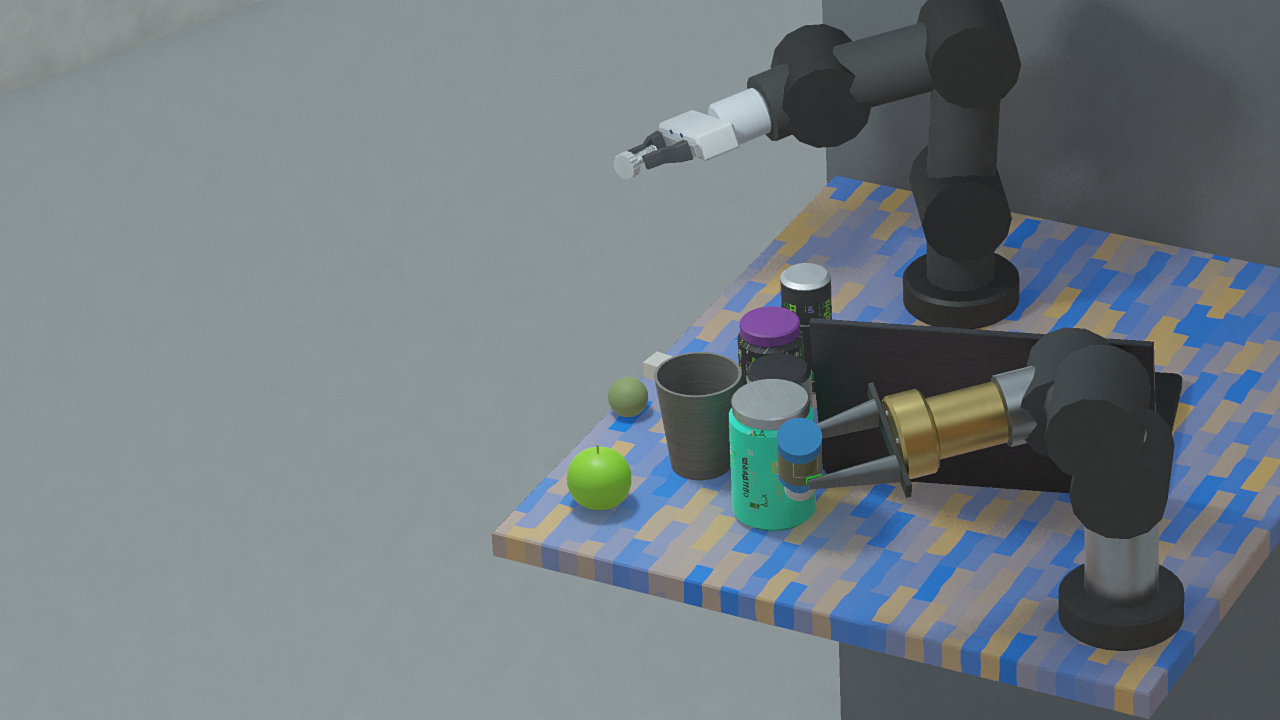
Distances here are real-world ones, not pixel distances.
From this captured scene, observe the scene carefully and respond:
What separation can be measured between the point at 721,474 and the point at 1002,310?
0.422 m

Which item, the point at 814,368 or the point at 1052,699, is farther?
the point at 1052,699

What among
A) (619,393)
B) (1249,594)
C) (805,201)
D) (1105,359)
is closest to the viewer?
(1105,359)

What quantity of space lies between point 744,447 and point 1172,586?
17.95 inches

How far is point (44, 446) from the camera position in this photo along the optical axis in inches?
282.74

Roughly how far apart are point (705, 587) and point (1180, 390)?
598 mm

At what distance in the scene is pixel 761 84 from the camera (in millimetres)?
5493

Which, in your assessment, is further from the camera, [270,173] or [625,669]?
[270,173]

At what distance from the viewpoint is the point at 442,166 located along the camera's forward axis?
25.685 feet

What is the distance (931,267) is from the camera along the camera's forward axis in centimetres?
556.8

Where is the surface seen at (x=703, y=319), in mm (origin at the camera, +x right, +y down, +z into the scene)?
(69, -44, 5601)

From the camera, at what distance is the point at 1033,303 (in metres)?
5.601

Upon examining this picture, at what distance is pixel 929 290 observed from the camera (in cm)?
556.5

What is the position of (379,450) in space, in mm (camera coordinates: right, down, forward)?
(-359, 125, 7136)

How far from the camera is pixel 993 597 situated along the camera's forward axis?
16.776 feet

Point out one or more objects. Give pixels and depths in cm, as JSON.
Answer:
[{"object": "bolt", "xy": [630, 163], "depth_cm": 546.3}, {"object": "ball", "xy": [628, 396], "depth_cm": 540.7}]

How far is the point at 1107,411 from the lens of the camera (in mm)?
4895

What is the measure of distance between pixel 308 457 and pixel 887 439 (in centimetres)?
219.8
